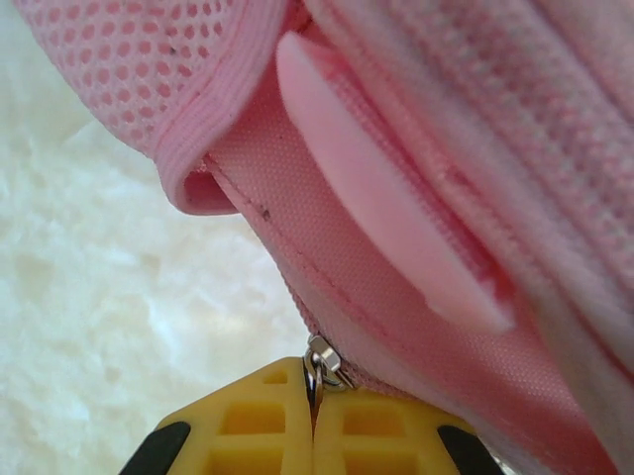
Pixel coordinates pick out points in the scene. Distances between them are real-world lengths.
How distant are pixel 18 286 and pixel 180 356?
0.357ft

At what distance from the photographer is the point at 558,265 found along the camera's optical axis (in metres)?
0.049

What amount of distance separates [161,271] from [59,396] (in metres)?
0.126

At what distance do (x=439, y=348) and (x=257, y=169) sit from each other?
44mm

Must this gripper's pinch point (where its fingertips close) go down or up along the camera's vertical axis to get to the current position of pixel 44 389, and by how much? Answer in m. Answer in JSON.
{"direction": "down", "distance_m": 0.058}

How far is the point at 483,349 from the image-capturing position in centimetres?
6.6

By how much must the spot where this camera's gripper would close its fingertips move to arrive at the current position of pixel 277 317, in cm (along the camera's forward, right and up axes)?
(7.8, -1.5, 0.1)

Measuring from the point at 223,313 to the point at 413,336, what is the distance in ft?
0.417

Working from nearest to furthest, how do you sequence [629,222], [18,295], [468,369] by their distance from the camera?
1. [629,222]
2. [468,369]
3. [18,295]

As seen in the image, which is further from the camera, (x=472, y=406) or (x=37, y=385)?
(x=37, y=385)

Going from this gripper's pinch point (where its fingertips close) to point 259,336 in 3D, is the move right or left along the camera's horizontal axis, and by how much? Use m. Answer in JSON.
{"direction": "left", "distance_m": 0.024}

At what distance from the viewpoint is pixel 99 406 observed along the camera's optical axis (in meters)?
0.226

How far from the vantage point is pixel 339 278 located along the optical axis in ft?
0.230

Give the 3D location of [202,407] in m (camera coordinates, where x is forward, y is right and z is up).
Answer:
(0.069, -0.019, -0.030)

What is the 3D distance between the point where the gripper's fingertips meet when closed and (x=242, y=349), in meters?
0.097

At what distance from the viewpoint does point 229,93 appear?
0.198 ft

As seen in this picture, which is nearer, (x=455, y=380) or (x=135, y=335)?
(x=455, y=380)

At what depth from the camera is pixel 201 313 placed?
184 millimetres

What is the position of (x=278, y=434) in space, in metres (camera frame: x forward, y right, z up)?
(0.061, -0.005, -0.031)

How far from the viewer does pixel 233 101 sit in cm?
6.0

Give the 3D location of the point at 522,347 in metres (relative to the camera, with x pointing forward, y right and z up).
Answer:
(0.064, 0.035, -0.018)

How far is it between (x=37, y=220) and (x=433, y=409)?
215mm

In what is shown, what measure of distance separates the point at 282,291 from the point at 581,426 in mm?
118

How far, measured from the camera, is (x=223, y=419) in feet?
0.218

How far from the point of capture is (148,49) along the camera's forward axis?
64 millimetres

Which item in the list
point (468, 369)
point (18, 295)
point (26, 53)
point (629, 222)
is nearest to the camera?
point (629, 222)
